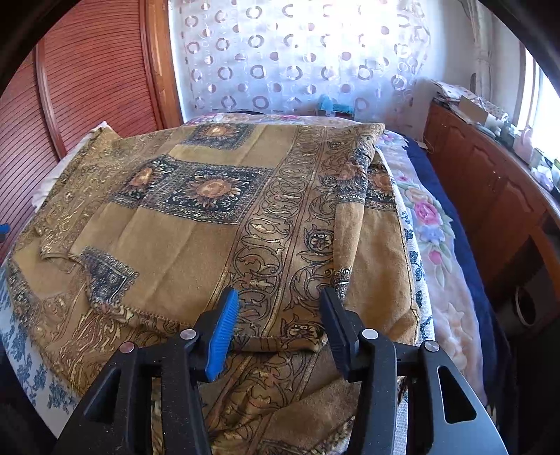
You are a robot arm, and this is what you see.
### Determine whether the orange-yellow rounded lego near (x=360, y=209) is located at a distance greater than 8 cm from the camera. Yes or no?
No orange-yellow rounded lego visible.

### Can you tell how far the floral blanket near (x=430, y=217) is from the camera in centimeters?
55.9 cm.

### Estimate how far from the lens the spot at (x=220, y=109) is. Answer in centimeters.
177.4 cm.

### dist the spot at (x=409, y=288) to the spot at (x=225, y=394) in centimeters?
12.4 cm.

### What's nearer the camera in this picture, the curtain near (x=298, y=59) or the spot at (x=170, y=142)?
The spot at (x=170, y=142).

